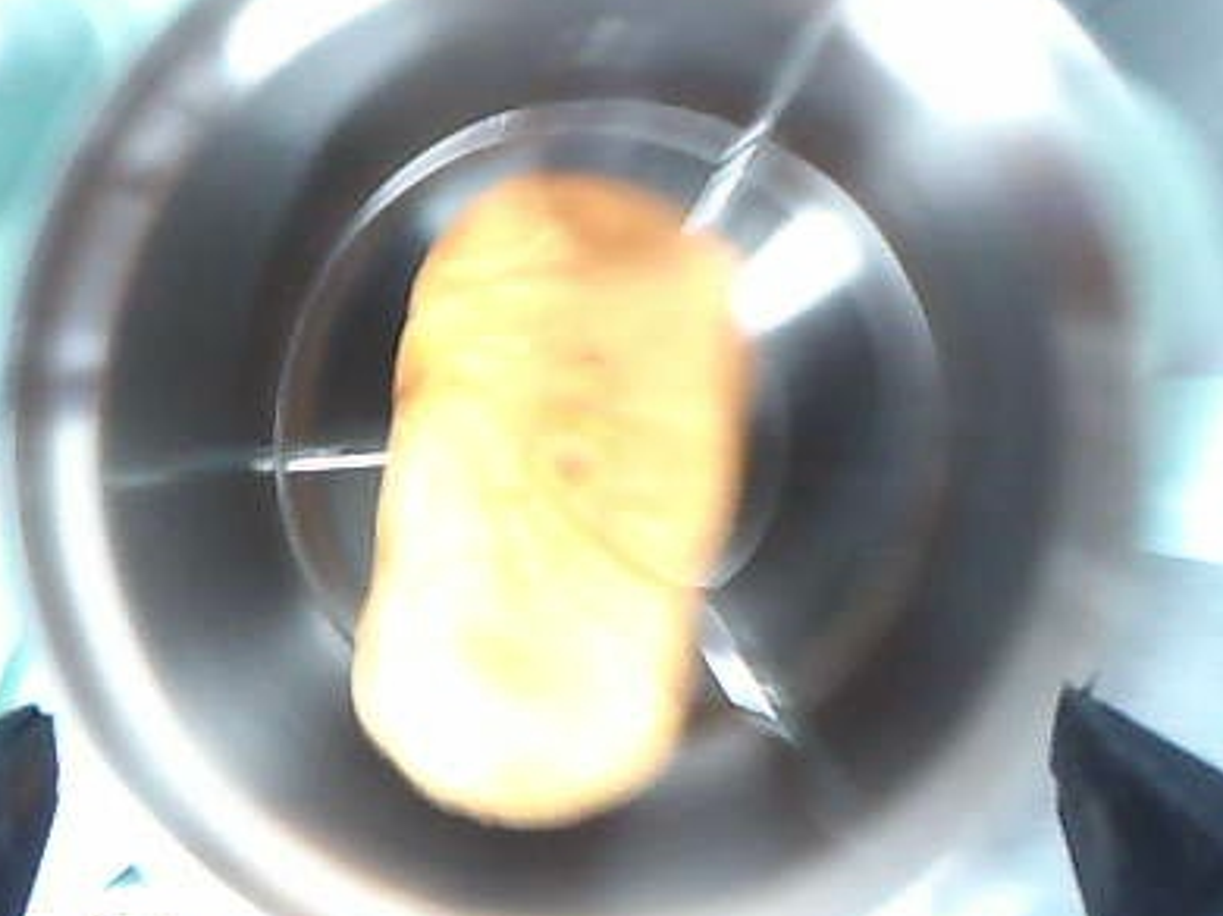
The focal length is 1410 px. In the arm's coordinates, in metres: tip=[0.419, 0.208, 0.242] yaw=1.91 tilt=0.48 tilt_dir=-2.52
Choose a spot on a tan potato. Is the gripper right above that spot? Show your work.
Tan potato: at (550, 490)
Where the gripper would land: (632, 672)
Error right in the image ≈ -0.012 m
Error up in the image ≈ 0.024 m
Image right, in the arm's axes = (cos(yaw), sin(yaw)) = (cos(1.91), sin(1.91)) = (-0.333, 0.943)
Image up, in the arm's axes = (-sin(yaw), cos(yaw)) = (-0.943, -0.333)
Move = error right · image right + error up · image up = -0.012 · (-0.333, 0.943) + 0.024 · (-0.943, -0.333) = (-0.019, -0.019) m
Target = tip + move = (0.419, 0.208) + (-0.019, -0.019) = (0.400, 0.189) m
Distance to move = √((-0.019)² + (-0.019)²) = 0.027 m
Lined up (within 0.02 m)? 0.027 ≥ 0.02, so no
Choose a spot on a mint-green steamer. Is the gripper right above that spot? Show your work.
Mint-green steamer: at (152, 443)
Where the gripper would land: (632, 672)
Error right in the image ≈ -0.071 m
Error up in the image ≈ 0.030 m
Image right, in the arm's axes = (cos(yaw), sin(yaw)) = (cos(1.91), sin(1.91)) = (-0.333, 0.943)
Image up, in the arm's axes = (-sin(yaw), cos(yaw)) = (-0.943, -0.333)
Move = error right · image right + error up · image up = -0.071 · (-0.333, 0.943) + 0.030 · (-0.943, -0.333) = (-0.005, -0.077) m
Target = tip + move = (0.419, 0.208) + (-0.005, -0.077) = (0.414, 0.131) m
Distance to move = √((-0.005)² + (-0.077)²) = 0.077 m
Lined up (within 0.02 m)? 0.077 ≥ 0.02, so no
